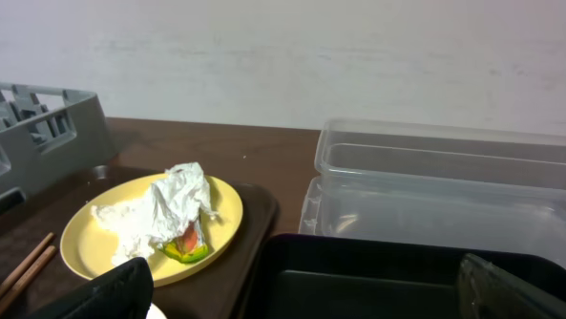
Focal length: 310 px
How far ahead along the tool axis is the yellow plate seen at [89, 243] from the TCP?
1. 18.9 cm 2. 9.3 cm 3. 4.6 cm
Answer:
1
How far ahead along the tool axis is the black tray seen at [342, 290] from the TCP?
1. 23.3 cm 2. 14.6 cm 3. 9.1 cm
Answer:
2
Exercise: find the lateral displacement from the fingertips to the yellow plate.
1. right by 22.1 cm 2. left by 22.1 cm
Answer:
2
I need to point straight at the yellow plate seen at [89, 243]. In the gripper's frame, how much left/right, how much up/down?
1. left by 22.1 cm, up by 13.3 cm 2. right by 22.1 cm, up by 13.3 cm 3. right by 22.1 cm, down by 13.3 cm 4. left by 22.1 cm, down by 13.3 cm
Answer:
4
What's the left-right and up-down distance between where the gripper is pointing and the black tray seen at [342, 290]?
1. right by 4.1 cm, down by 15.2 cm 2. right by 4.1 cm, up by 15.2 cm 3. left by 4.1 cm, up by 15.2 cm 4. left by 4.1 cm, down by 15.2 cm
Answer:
1
